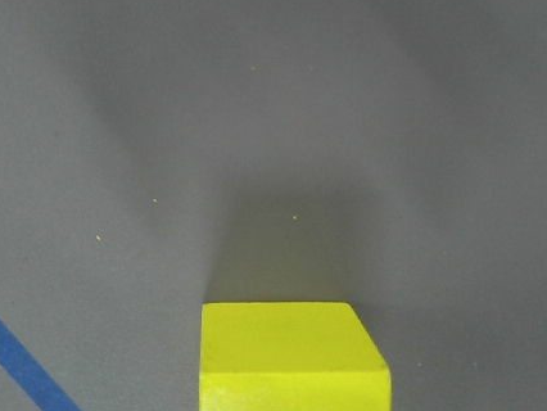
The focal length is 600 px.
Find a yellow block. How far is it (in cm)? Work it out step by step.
Location: (286, 369)
Opposite edges: (200, 367), (387, 367)
Apparent span = 387 - 200 = 187 px
Actual span ≈ 4.7 cm
Distance from the camera = focal length * actual span / apparent span = 600 * 4.7 / 187 = 15.1 cm
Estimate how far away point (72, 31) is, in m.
0.190
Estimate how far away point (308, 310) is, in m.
0.187
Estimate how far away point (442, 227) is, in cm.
19.7
